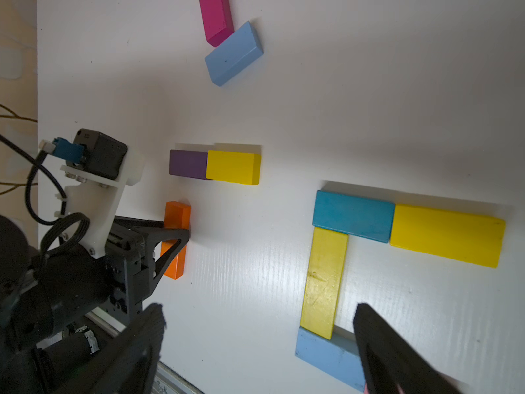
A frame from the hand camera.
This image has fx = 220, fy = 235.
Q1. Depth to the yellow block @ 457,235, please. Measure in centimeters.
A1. Roughly 15 cm

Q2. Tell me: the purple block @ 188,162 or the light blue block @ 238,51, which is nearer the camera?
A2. The light blue block

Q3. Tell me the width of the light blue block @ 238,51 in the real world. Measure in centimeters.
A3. Roughly 3 cm

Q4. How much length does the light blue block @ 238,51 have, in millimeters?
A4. Roughly 61 mm

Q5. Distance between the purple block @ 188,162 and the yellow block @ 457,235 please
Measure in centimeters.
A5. Roughly 25 cm

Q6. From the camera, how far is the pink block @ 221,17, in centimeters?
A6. Roughly 23 cm

